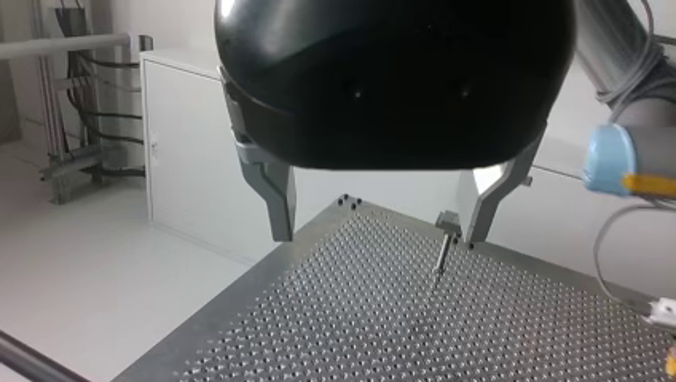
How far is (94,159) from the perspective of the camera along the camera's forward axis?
2.252 m

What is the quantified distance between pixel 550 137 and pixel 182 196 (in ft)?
4.356

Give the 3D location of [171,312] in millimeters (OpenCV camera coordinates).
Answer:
(-582, 361, 1643)

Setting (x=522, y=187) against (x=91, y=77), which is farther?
(x=91, y=77)

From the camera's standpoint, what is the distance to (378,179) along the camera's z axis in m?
1.481

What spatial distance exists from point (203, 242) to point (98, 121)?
0.826m

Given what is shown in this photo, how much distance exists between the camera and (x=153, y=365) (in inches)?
21.60

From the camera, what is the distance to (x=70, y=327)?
1.529 metres

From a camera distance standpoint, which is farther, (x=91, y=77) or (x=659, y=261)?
(x=91, y=77)

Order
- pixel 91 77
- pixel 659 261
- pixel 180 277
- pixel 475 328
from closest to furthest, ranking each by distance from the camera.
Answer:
pixel 475 328 → pixel 659 261 → pixel 180 277 → pixel 91 77

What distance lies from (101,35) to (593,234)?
187.8cm

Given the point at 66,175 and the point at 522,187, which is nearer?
the point at 522,187

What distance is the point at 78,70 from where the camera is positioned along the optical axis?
207.0 centimetres

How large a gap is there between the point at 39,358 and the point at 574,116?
1.218 metres

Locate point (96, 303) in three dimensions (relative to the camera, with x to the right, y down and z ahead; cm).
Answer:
(-82.9, 32.7, 163.3)

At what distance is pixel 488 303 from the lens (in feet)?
2.462

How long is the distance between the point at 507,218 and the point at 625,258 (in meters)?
0.304

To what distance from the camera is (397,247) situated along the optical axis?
0.855m

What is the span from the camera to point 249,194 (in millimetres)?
1725

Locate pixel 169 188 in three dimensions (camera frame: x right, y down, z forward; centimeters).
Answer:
(-67.9, -6.8, 189.7)

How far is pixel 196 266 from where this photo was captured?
188.6 cm

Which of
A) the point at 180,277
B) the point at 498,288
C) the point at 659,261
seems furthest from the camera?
the point at 180,277

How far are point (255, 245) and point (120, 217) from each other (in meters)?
0.715
